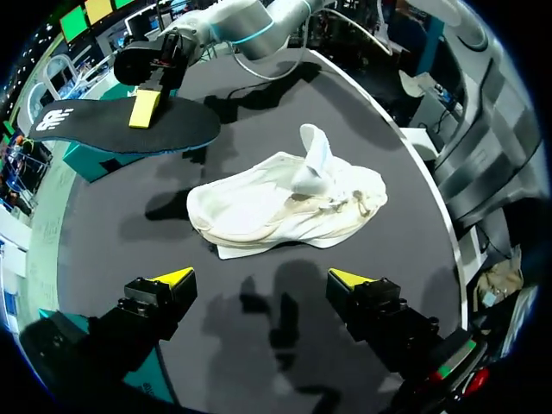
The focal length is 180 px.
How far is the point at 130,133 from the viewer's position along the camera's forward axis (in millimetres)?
122

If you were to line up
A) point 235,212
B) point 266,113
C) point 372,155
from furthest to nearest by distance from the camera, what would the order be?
point 266,113
point 372,155
point 235,212

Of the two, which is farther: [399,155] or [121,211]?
[399,155]

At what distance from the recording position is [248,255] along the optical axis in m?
0.264

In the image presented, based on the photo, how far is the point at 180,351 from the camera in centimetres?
19.6

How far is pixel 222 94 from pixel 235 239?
46.4 cm

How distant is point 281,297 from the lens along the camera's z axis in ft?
0.778

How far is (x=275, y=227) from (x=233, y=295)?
130 mm

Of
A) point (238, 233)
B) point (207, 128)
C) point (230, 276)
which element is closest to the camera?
point (207, 128)

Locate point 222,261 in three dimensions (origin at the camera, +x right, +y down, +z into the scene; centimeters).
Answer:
(-7.2, 8.4, 26.2)

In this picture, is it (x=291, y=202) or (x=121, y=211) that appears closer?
(x=291, y=202)

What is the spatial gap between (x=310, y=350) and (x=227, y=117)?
19.69 inches

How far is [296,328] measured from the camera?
0.216 meters

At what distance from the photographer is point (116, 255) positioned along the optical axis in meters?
0.264

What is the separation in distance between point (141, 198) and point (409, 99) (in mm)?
2817

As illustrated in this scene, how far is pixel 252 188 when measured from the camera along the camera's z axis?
23.1cm

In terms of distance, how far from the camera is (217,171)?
33.3 cm

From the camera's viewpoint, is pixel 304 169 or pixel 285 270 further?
pixel 285 270

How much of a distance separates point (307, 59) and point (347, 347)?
938mm

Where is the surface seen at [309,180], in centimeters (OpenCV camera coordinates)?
(3.4, -2.3, 15.6)

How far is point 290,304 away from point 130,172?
45.3 cm

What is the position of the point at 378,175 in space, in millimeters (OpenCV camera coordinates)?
(169, -49, 248)

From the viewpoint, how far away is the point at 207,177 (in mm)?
328
